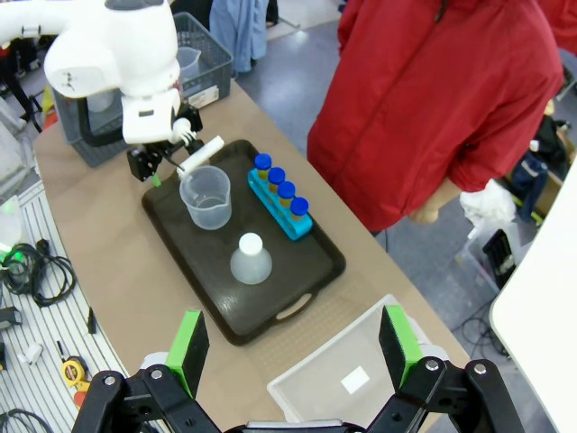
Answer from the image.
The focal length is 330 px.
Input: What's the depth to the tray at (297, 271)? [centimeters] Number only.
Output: 66.6
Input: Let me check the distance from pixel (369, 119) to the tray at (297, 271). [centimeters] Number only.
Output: 34.2
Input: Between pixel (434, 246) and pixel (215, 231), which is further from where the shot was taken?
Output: pixel (434, 246)
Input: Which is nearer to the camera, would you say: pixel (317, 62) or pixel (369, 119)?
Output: pixel (369, 119)
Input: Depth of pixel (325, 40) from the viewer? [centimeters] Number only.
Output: 236.8
